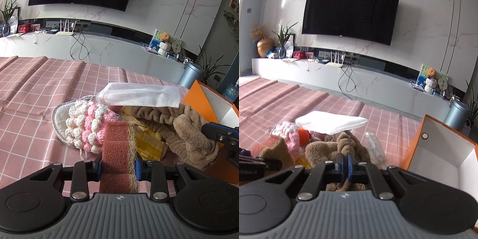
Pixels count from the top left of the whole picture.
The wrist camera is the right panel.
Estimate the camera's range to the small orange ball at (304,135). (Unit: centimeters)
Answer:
31.5
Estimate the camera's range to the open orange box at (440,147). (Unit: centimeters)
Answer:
37.7
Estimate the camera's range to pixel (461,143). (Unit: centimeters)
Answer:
33.4
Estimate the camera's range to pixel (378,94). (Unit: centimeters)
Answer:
157.6
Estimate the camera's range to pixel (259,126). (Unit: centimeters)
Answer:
35.0
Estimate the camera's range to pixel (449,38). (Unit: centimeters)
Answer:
120.2
